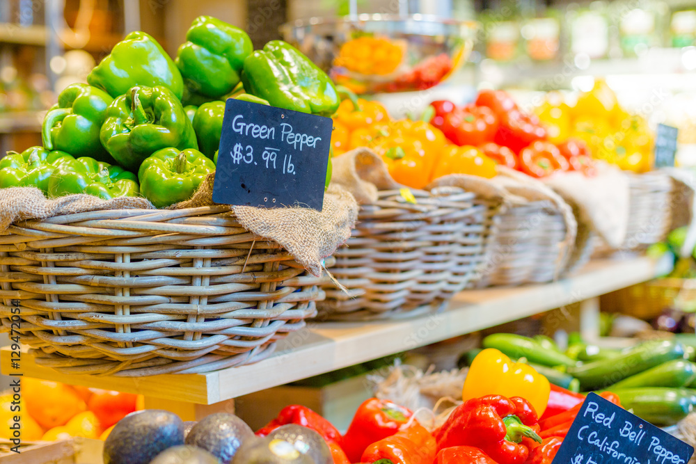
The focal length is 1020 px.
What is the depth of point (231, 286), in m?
1.046
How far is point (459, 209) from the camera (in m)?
1.322
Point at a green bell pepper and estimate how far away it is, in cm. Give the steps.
Location: (145, 125)
Opposite edges: (101, 138), (186, 114)
Apparent size = sqrt((186 - 101)^2 + (138 - 114)^2) = 88 px
True size ≈ 9.6 cm
Depth = focal length * true size / apparent size = 1020 * 9.6 / 88 = 111.3 cm
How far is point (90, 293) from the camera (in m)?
1.030
